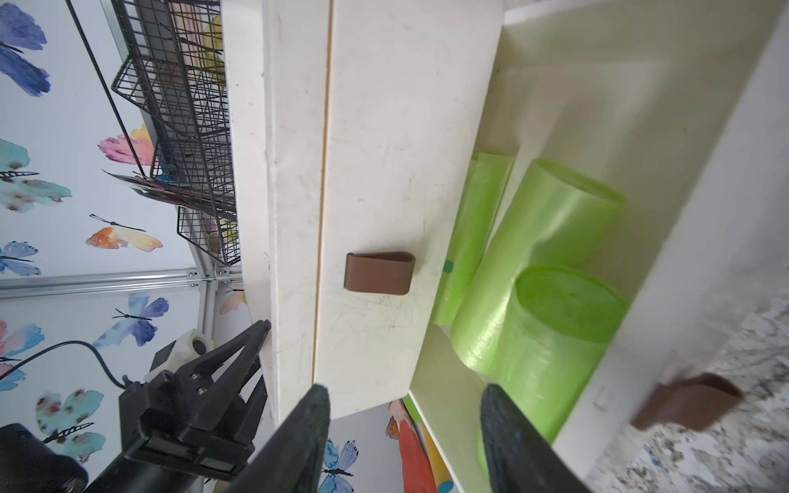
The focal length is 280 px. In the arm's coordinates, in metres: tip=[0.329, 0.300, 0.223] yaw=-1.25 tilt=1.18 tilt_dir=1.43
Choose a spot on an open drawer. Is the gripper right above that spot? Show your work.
Open drawer: pixel (691, 222)
Spot straight below the gripper: (533, 365)
Offset right in the image ~ 0.049 m
Offset up in the image ~ 0.058 m
Image right, in the arm's axes = (cos(yaw), sin(yaw)) = (cos(-1.25), sin(-1.25)) = (0.315, -0.949)
Image up, in the arm's axes = (-sin(yaw), cos(yaw)) = (0.949, 0.315)
Move = offset right * image right + offset up * image up = 0.049 * (0.315, -0.949) + 0.058 * (0.949, 0.315) = (0.070, -0.028) m
Target = tip + move = (0.329, 0.300) + (0.070, -0.028) = (0.399, 0.272) m
Length of the move = sqrt(0.070**2 + (-0.028)**2) = 0.075 m
Lined up (within 0.02 m)? 0.075 >= 0.02, so no
